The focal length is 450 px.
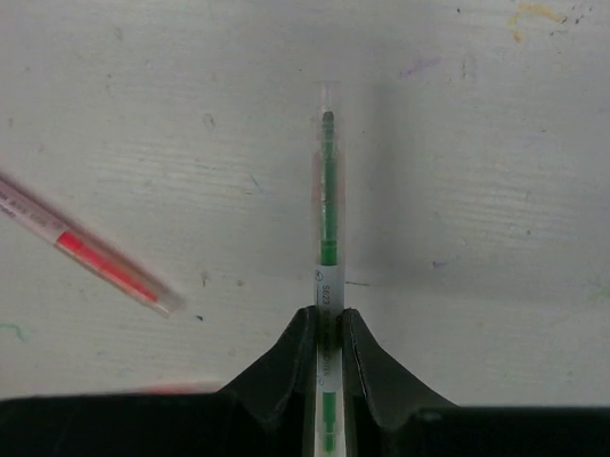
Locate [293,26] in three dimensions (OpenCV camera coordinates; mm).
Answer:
(-4, -64, 144)

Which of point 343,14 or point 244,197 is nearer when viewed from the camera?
point 343,14

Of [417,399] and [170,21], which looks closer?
[417,399]

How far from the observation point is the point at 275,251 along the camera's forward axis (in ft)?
0.58

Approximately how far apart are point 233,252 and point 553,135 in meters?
0.12

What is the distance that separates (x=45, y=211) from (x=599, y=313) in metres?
0.22

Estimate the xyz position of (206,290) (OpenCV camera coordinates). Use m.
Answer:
(-0.041, 0.026, 0.190)

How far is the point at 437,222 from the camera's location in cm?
16.1

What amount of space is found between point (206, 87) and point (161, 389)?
0.14 meters

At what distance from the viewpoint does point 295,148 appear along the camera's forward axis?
0.522 ft

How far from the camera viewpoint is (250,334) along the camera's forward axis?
0.20m

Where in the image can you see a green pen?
[326,202]

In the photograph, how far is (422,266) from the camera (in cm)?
16.8

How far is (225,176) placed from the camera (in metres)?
0.17

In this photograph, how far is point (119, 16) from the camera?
0.15m

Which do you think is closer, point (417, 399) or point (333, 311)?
point (417, 399)

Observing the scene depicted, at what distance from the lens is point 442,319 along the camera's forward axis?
0.578 feet

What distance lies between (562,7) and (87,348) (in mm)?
233
